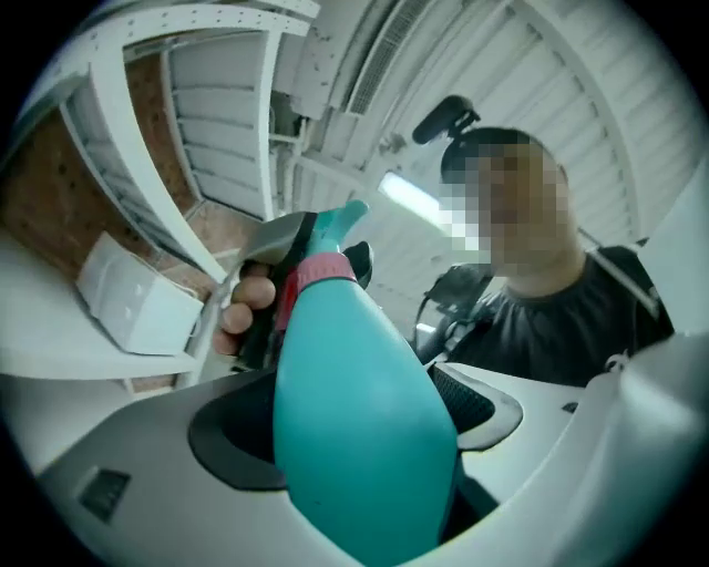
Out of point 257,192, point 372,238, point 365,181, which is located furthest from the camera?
point 372,238

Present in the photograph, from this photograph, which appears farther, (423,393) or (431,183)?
(431,183)

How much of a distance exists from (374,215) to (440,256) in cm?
108.3

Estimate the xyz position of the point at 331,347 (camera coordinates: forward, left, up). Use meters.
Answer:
(0.071, 0.013, -0.028)

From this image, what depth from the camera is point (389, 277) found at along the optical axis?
9.961 ft

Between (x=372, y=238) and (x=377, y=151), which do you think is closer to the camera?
(x=377, y=151)

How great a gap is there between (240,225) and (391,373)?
6.968ft

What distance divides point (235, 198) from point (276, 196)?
2.809 feet

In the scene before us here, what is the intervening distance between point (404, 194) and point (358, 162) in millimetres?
651

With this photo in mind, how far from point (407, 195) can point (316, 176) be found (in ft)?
3.61

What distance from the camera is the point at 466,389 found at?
6.5 centimetres

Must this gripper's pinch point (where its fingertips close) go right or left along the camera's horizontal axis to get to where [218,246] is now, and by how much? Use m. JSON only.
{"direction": "left", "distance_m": 1.399}

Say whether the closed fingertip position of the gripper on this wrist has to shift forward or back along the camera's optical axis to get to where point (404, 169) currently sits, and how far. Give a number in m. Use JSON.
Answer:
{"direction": "forward", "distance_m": 1.254}

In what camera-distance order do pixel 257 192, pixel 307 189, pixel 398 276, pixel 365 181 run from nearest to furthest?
pixel 257 192 → pixel 365 181 → pixel 307 189 → pixel 398 276

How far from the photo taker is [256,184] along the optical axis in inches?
26.21

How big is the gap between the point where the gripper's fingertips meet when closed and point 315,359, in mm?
54

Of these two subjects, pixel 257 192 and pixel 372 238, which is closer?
pixel 257 192

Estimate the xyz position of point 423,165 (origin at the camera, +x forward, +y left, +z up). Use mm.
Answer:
(1282, -569, 1069)

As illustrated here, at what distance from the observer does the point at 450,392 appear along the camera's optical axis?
7.7 centimetres

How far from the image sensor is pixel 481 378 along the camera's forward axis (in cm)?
6.7

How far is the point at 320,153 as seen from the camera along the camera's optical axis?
1.40 metres

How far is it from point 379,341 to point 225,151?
1.01 meters

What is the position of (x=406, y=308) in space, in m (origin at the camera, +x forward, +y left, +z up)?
(3.843, -1.064, -0.589)

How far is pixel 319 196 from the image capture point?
1.90m

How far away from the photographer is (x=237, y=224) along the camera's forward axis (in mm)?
1497

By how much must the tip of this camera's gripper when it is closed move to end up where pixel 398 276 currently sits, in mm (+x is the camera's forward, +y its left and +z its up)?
(2809, -655, 180)

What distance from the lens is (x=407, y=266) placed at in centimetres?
262.3
